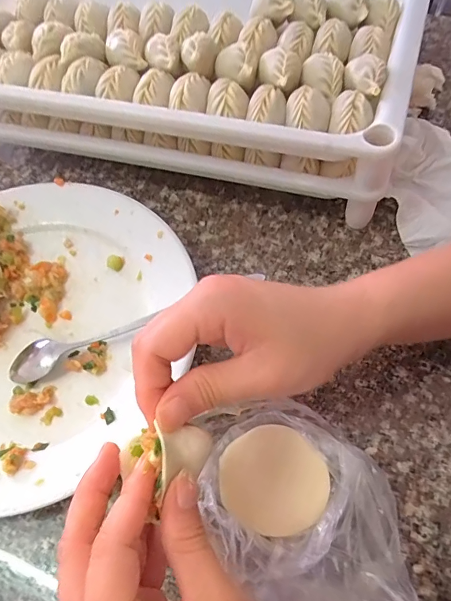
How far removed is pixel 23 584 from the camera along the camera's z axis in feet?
0.79

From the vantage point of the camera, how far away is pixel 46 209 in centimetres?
36.1

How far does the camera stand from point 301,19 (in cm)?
35.1

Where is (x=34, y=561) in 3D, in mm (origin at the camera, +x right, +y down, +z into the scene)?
(-116, 159, 244)

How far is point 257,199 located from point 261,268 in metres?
0.07

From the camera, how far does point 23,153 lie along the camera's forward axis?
1.397 ft

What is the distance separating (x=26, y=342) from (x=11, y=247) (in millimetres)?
80

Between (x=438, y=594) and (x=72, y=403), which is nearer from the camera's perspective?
(x=438, y=594)

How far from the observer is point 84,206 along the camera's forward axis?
35.6 centimetres

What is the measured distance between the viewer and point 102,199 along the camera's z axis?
13.91 inches

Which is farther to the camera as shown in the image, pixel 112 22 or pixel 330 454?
pixel 112 22

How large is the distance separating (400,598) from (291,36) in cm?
36.6

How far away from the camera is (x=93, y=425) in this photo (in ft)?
0.88

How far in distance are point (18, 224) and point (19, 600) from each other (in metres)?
0.27

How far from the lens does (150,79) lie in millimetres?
328

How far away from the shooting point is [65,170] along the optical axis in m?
0.41

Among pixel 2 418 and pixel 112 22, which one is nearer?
pixel 2 418

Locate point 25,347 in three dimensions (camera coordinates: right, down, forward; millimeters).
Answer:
(-142, 36, 307)

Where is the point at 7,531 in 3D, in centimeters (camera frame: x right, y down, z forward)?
(-13.7, 14.6, 25.6)

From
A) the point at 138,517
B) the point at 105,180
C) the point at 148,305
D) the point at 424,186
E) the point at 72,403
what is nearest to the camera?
the point at 138,517

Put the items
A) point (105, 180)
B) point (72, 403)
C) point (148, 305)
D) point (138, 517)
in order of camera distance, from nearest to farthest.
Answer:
point (138, 517)
point (72, 403)
point (148, 305)
point (105, 180)

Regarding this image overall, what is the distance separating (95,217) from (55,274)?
2.27 inches
